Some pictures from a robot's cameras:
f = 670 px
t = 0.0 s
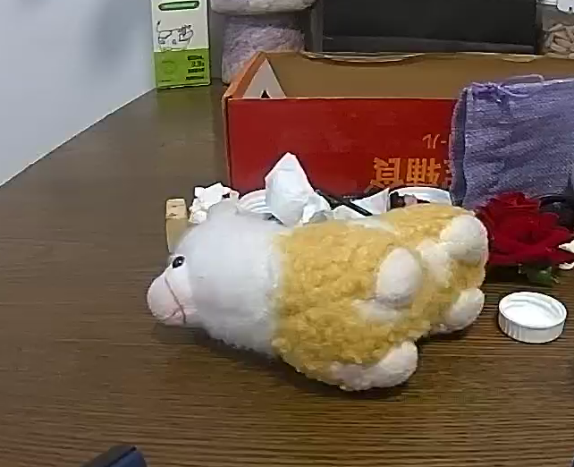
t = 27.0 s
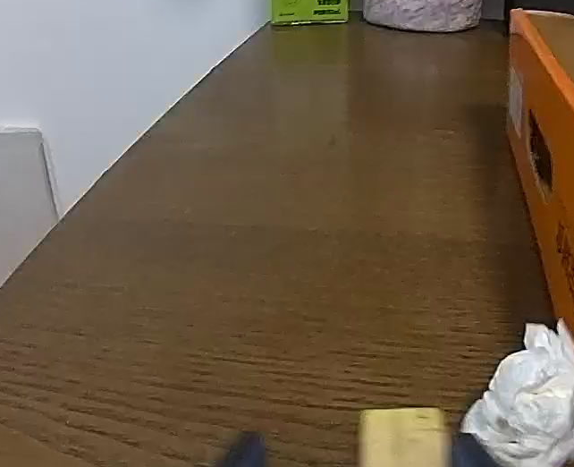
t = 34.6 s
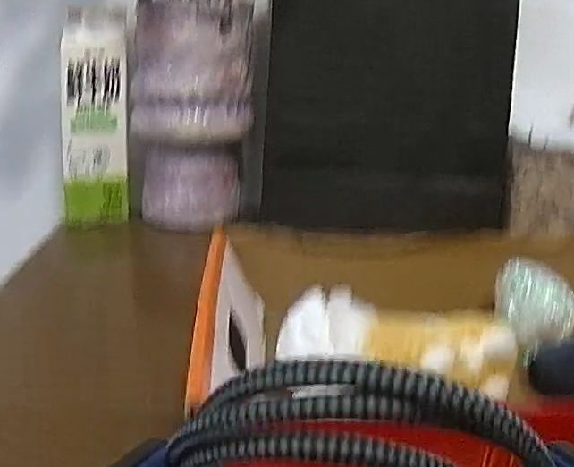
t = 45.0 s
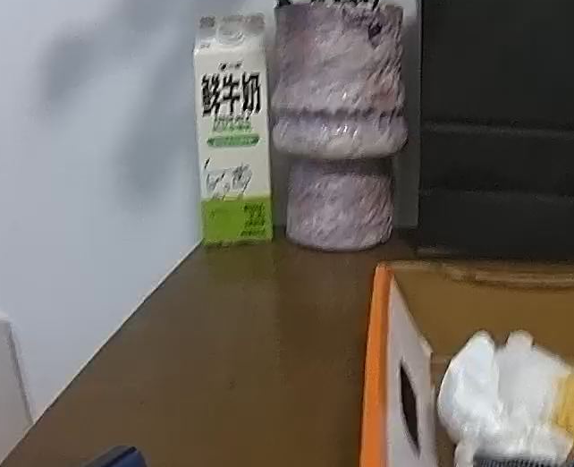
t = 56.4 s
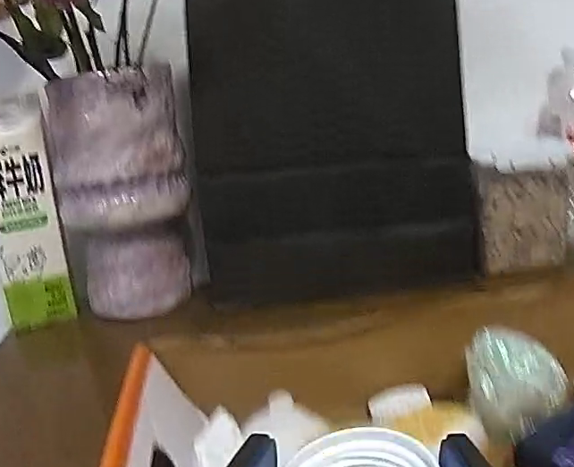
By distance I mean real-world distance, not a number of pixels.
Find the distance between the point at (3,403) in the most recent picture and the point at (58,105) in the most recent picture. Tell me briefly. Estimated: 27.4cm.
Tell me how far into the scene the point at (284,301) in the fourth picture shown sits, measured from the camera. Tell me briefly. Roughly 54.6cm from the viewpoint.
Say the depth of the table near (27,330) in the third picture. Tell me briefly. The depth is 47.1cm.
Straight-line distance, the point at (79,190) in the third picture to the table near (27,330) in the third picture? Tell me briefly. Approximately 27.1cm.
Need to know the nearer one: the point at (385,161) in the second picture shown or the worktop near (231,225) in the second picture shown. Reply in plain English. Looks like the worktop near (231,225) in the second picture shown.
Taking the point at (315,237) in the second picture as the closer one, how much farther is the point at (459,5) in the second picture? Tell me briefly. by 28.8cm
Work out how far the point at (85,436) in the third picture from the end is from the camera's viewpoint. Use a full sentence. The point at (85,436) in the third picture from the end sits about 35.0cm away.
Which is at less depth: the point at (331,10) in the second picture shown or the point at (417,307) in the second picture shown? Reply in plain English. The point at (417,307) in the second picture shown, I think.
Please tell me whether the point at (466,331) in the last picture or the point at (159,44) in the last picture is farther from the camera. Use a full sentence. That would be the point at (159,44) in the last picture.
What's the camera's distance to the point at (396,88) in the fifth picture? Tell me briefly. 59.9cm, roughly.
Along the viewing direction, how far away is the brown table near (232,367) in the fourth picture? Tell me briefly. I'd say 44.1cm.
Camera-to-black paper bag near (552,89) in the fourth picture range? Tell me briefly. Somewhere near 57.7cm.
